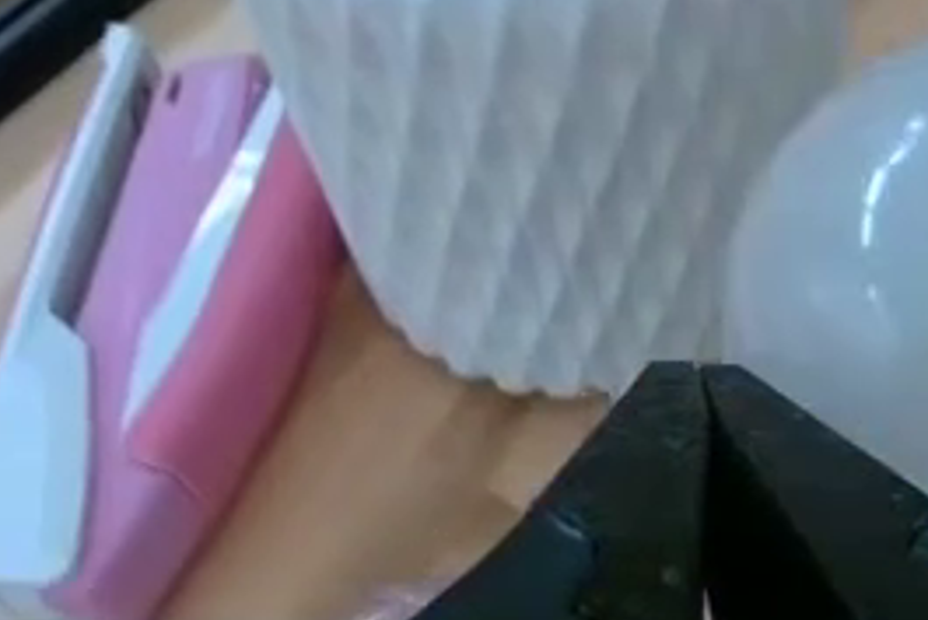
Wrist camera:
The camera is twenty-two centimetres above the table.
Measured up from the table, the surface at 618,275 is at five centimetres.
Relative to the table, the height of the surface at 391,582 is zero centimetres.
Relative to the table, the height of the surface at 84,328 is three centimetres.
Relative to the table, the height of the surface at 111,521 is three centimetres.
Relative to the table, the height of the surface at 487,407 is zero centimetres.
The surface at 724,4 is eleven centimetres above the table.
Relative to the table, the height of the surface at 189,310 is three centimetres.
